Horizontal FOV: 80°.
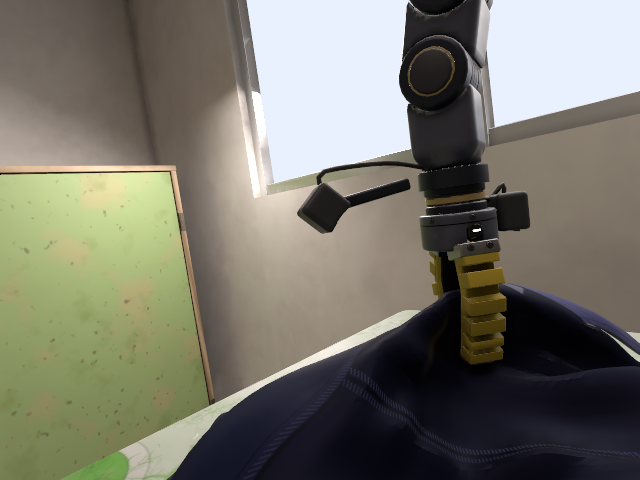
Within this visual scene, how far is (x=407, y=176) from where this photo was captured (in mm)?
901

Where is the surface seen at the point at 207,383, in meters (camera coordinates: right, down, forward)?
(-0.439, 0.561, 1.496)

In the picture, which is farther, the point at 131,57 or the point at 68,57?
the point at 131,57

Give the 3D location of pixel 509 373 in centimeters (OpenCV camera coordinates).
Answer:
(12.5, 8.8, 25.2)

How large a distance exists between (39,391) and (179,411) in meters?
0.466

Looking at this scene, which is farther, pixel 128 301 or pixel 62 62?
pixel 62 62

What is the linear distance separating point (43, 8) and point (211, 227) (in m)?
1.182

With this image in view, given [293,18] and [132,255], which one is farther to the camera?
[132,255]

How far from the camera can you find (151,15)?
5.615 ft

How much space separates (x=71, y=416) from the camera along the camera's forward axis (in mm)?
1147

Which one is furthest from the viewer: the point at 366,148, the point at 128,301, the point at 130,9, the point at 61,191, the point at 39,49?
the point at 130,9

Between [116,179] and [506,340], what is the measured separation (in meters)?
1.333

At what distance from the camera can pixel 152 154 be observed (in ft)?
6.305

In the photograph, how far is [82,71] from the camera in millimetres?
1725

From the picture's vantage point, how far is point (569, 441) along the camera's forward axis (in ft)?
0.694

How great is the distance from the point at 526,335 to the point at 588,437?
0.222ft

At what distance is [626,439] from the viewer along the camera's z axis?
0.207 m

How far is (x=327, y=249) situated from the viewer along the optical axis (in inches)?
44.62

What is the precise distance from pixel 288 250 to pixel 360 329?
0.358 metres

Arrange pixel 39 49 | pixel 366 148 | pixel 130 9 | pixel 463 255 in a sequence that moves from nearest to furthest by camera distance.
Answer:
pixel 463 255, pixel 366 148, pixel 39 49, pixel 130 9

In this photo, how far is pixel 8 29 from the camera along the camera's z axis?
1551mm

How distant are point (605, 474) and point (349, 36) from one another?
1.089m

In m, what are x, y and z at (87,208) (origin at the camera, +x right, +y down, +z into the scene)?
(-0.737, -0.100, 1.214)
